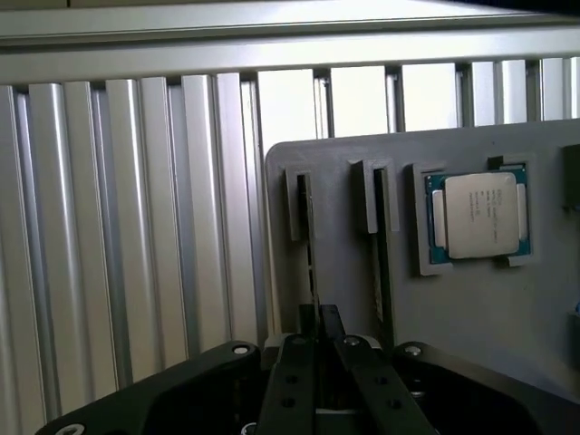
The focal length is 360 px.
The width of the square silver processor chip near 480,199 is 4 cm.
